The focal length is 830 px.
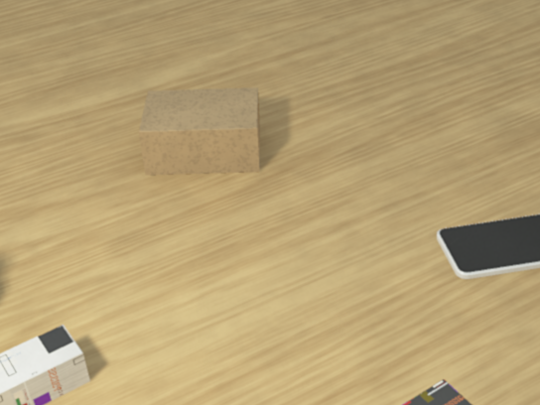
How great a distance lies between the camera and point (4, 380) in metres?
0.685

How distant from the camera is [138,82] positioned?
1.147 metres

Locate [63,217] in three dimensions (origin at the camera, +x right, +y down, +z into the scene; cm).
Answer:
(-23.0, 1.7, 91.6)

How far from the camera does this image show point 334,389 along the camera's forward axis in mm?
716

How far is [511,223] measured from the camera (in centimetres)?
87.0

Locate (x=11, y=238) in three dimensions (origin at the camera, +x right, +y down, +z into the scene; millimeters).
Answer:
(-279, 39, 890)

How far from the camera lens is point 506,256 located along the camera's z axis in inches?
32.71

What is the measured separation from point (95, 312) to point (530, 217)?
0.460 meters

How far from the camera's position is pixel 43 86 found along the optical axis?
114.7 centimetres

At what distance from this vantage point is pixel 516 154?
0.983 m

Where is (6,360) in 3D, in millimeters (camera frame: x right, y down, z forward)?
(-225, 135, 702)

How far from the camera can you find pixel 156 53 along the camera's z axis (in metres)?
1.215

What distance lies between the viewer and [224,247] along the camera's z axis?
2.847 ft
